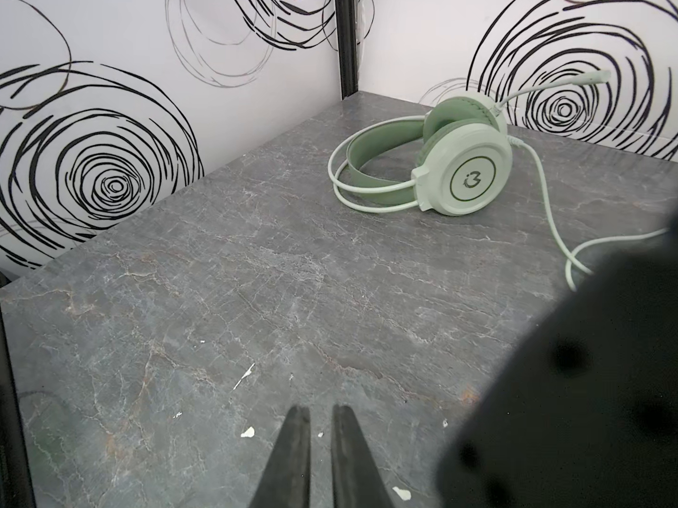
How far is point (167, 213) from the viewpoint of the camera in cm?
44.9

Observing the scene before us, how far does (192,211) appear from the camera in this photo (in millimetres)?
449

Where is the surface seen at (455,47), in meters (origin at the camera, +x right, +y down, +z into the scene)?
(0.211, -0.356, 0.582)

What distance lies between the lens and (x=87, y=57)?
0.394 meters

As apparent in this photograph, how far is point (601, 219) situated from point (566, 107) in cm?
24.2

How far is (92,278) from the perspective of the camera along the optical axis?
1.217 ft

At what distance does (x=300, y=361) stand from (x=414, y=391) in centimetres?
9.7

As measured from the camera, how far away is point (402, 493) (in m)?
0.217

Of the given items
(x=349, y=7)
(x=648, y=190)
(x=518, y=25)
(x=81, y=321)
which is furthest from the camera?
(x=349, y=7)

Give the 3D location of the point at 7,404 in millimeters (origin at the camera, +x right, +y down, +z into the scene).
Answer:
(-297, 126, 269)

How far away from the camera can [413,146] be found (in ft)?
1.702

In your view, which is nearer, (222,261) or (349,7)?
(222,261)

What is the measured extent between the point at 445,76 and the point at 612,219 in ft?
1.280

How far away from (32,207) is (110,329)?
0.254 metres

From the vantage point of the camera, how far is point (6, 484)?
0.224 metres

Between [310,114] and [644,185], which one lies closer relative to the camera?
[644,185]

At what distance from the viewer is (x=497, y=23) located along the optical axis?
521 millimetres

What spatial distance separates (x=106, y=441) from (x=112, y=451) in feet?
0.035

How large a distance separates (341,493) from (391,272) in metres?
0.281

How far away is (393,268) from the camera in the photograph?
0.347 meters

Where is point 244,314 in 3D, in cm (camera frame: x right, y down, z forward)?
(-9.8, 5.7, 32.0)

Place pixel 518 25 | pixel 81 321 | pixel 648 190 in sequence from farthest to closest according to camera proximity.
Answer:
pixel 518 25 → pixel 648 190 → pixel 81 321

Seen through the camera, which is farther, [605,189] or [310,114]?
[310,114]
